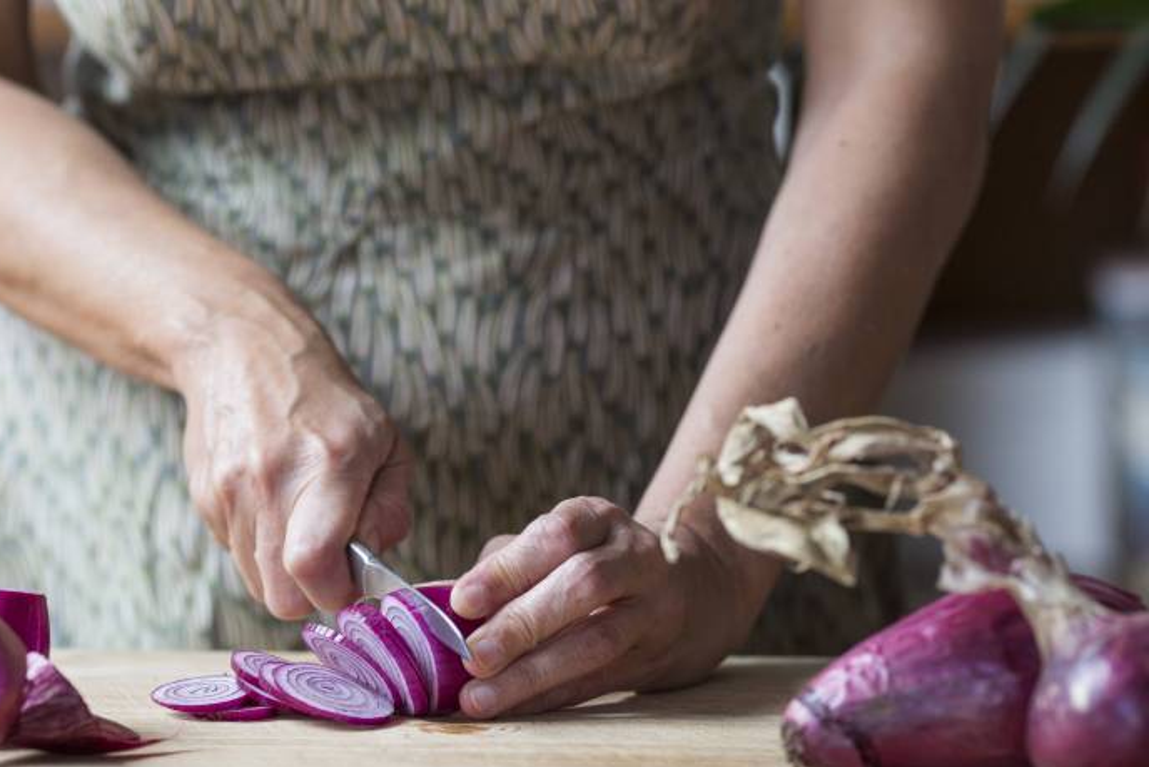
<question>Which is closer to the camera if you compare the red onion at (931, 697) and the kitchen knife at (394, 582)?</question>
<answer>Should be the red onion.</answer>
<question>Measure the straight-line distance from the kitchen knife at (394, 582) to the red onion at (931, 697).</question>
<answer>Approximately 23.8 centimeters.</answer>
